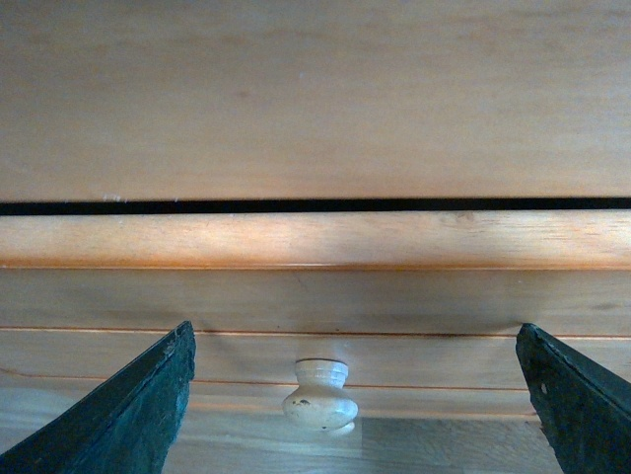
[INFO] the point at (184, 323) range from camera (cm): 9
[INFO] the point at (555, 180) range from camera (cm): 7
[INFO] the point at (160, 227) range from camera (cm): 8
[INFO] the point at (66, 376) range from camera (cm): 16
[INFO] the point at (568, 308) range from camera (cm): 9
